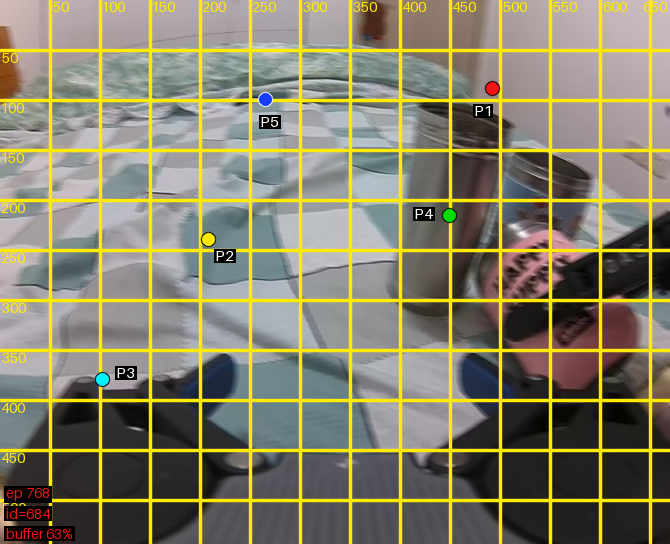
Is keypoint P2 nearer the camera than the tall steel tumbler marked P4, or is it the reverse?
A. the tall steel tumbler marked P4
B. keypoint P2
A. the tall steel tumbler marked P4
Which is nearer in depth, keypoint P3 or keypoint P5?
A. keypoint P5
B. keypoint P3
B. keypoint P3
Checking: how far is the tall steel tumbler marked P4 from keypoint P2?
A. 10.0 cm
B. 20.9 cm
B. 20.9 cm
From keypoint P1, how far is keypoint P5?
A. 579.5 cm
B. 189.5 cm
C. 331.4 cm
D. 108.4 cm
B. 189.5 cm
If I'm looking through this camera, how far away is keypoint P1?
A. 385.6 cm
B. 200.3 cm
B. 200.3 cm
